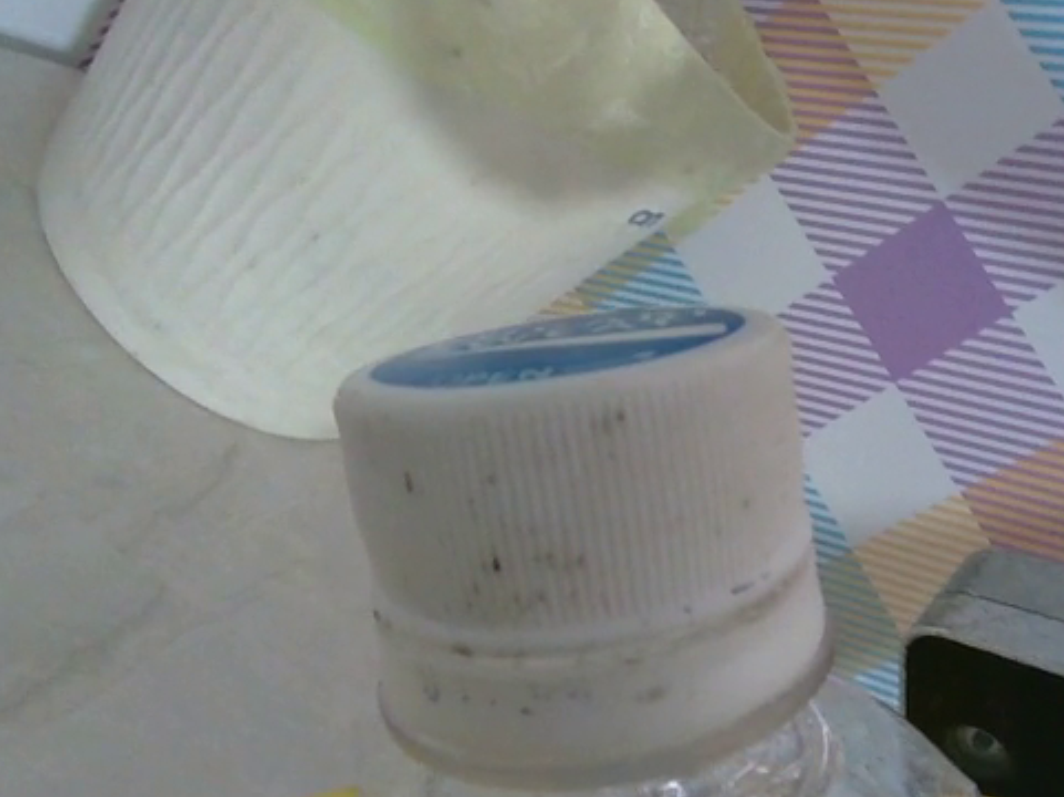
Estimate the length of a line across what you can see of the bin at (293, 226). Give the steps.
Physical size ≈ 41.6 cm
Opposite edges: (40, 211), (706, 211)
Apparent size = 706 − 40 = 666 px
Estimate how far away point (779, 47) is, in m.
0.602
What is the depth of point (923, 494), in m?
0.614
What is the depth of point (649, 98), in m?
0.319
